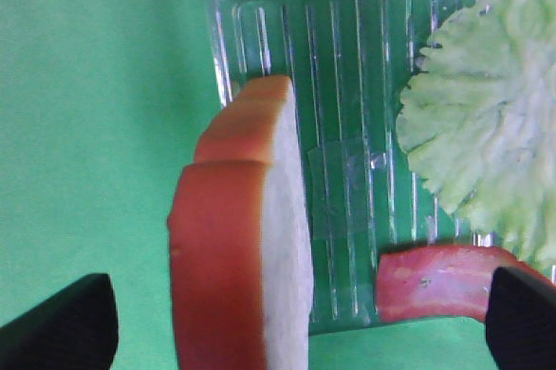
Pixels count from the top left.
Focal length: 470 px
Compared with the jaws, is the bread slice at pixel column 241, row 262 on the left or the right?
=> Left.
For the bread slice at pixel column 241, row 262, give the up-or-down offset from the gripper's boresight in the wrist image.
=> Up by 22 mm.
